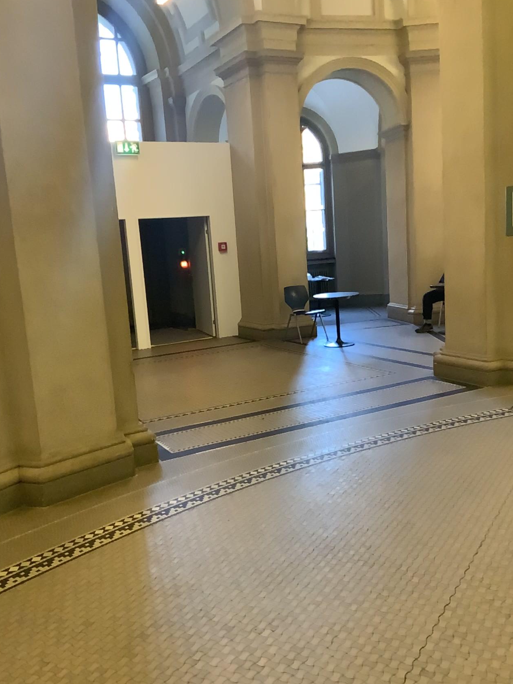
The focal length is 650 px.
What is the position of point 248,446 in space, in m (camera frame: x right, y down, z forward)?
(-0.06, 0.77, 4.79)

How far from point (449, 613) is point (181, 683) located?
108cm

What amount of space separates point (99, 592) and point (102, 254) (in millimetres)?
2200

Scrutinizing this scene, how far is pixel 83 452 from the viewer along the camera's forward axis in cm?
428

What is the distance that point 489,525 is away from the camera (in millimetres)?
3320

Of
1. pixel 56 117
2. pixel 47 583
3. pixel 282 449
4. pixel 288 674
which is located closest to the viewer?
pixel 288 674

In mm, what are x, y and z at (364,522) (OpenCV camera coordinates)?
(576, 963, 3467)

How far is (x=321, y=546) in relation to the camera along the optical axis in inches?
127

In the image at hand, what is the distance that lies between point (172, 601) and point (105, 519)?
1.02m

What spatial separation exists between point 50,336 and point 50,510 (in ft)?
3.49

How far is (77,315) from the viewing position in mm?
4188

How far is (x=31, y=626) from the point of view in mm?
2704

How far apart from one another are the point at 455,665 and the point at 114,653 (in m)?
1.26

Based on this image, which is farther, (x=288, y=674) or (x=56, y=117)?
(x=56, y=117)

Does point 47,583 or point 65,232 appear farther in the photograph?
point 65,232

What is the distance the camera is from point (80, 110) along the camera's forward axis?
409 cm

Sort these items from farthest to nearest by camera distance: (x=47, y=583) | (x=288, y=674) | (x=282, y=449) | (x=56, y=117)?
(x=282, y=449)
(x=56, y=117)
(x=47, y=583)
(x=288, y=674)

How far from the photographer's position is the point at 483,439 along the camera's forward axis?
4.58 metres

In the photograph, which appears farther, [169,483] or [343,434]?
[343,434]

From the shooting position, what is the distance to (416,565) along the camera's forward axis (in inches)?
118

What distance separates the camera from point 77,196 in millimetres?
4124

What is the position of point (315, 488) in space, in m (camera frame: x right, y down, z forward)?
(0.36, 0.90, 3.98)

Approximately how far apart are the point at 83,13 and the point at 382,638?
12.7 ft
